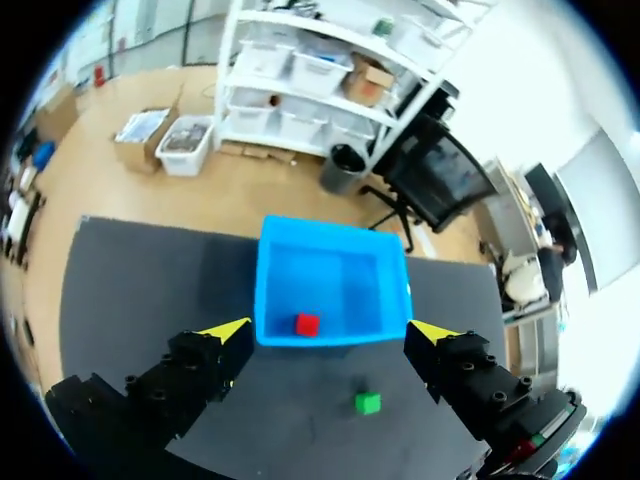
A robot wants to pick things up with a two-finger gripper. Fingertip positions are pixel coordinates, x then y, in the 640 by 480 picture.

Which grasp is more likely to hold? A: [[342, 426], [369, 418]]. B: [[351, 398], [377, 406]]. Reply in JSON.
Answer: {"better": "B", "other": "misses"}

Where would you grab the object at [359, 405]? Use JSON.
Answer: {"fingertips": [[364, 418], [365, 383]]}

